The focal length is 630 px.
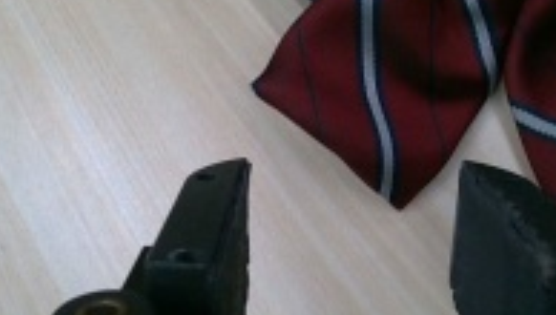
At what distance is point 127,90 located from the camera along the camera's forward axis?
8.86 inches

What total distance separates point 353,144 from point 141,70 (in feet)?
0.289

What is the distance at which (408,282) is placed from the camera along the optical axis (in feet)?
0.627

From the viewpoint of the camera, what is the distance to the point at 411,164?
187 millimetres

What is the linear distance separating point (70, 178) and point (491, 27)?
0.149 meters

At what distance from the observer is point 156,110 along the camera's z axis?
0.221m

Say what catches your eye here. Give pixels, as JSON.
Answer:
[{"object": "striped bow tie", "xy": [528, 4]}]

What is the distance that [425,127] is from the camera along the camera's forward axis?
7.43 inches

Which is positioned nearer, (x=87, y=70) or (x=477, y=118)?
(x=477, y=118)

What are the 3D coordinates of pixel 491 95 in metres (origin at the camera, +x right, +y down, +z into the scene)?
(0.069, -0.020, 0.199)

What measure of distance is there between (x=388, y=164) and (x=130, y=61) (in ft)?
0.337

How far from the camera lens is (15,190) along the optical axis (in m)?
0.226

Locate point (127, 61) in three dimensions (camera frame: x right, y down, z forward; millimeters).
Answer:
(-54, -35, 227)

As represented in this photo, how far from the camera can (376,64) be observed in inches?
7.22

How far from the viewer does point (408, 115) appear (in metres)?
0.187

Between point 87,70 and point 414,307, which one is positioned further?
point 87,70

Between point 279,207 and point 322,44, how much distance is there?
2.22 inches
